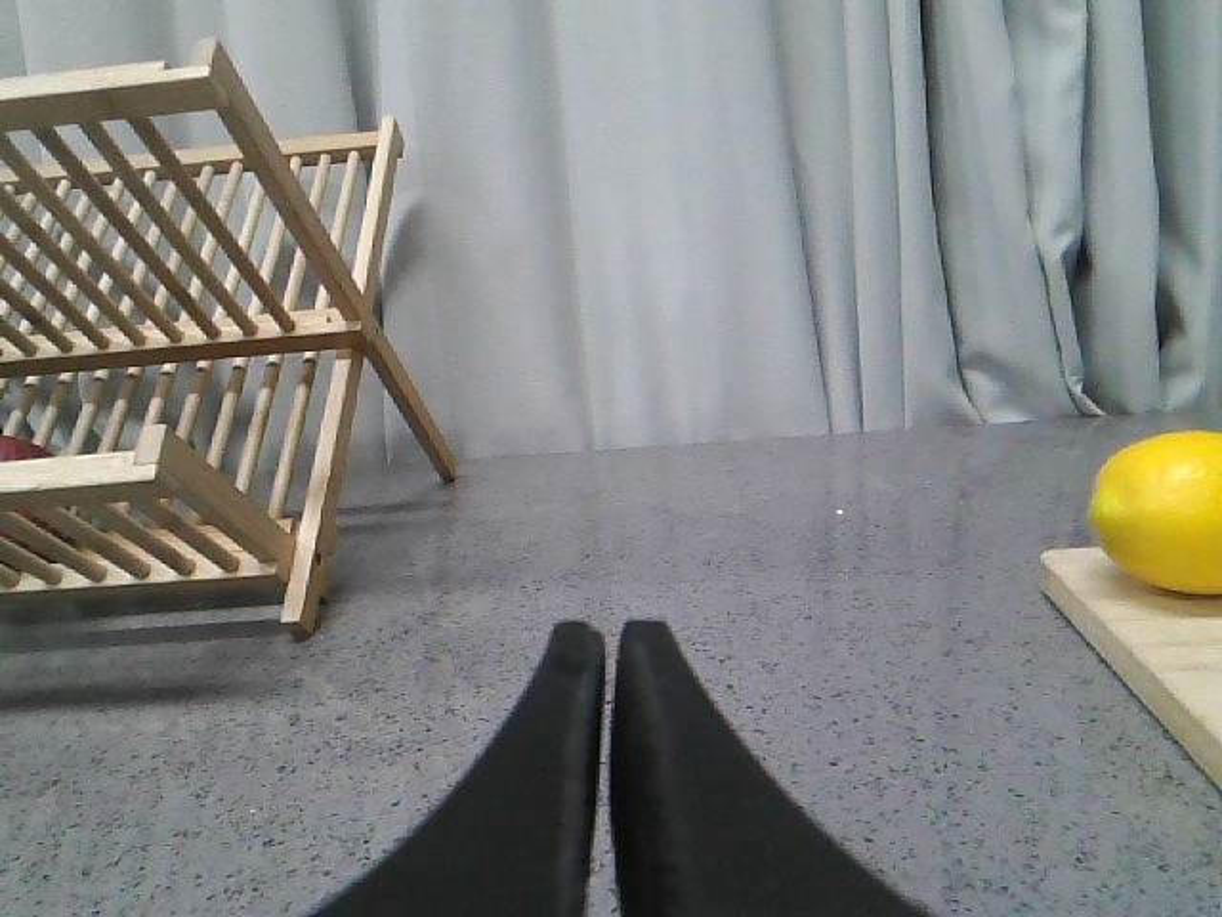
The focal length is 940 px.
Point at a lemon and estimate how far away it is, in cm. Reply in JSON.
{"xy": [1156, 505], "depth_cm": 35.3}
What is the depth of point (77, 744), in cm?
38.7
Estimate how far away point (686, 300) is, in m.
0.764
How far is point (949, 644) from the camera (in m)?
0.394
